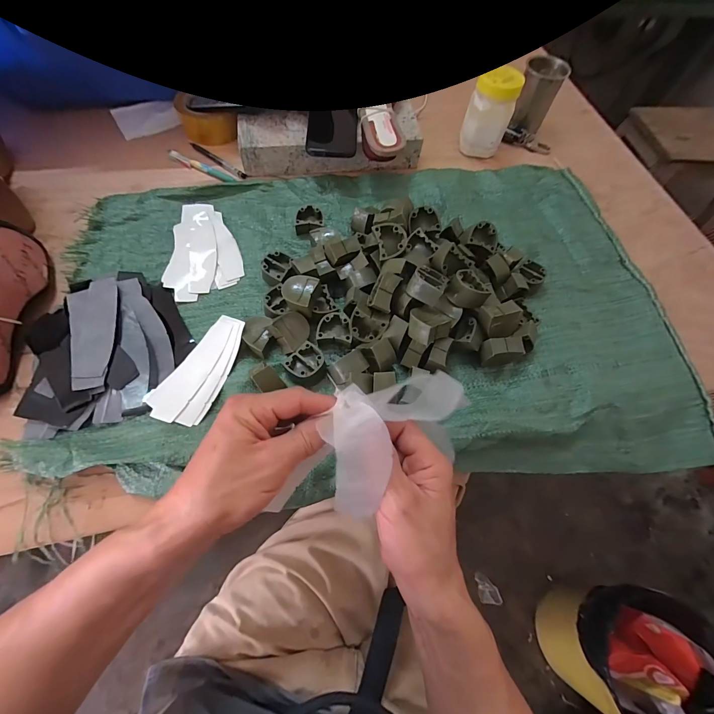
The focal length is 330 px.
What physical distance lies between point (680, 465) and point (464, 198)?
0.474 metres

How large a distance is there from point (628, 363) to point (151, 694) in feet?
2.111

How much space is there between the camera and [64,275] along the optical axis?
1.461 ft

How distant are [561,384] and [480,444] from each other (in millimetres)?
135

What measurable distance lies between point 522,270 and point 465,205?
0.492ft

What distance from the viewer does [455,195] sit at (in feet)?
1.804

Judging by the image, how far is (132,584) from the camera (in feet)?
0.672

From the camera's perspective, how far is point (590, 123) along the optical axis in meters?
0.634

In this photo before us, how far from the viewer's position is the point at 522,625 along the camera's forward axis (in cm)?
90.2

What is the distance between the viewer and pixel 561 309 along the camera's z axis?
47.3 cm

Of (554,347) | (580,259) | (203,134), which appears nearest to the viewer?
(554,347)

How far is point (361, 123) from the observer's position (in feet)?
1.741

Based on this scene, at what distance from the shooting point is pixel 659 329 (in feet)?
1.496

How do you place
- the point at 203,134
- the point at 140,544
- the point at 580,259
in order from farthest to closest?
the point at 203,134 > the point at 580,259 > the point at 140,544

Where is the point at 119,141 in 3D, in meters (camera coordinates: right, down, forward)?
(-0.416, -0.378, 0.583)

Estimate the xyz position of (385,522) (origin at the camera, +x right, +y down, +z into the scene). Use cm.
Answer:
(2.0, 11.6, 23.4)

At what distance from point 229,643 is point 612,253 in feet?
2.391

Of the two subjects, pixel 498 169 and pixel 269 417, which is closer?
pixel 269 417

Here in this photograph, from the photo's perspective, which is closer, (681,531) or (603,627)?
(603,627)

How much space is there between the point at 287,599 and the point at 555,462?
0.353 m

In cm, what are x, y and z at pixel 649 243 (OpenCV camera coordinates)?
(47.9, -18.7, 54.6)

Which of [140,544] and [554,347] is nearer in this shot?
[140,544]

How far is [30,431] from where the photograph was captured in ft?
1.155
